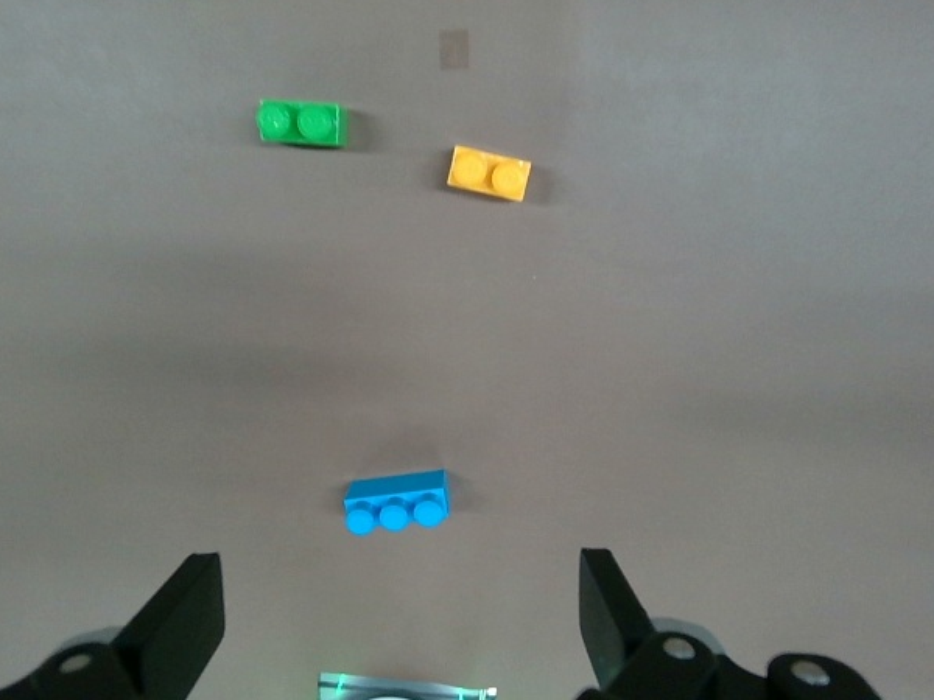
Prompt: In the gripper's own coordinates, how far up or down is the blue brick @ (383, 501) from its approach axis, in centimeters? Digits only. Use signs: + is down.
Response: 12.9

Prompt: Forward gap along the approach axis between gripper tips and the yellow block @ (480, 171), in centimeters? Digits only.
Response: 32.5

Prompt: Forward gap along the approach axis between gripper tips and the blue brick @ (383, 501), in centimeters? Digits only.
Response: 38.8

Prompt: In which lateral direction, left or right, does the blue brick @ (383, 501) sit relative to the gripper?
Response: left

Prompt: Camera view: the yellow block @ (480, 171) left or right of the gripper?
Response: right

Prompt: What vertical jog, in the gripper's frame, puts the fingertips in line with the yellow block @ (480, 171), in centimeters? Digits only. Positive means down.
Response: -16.1

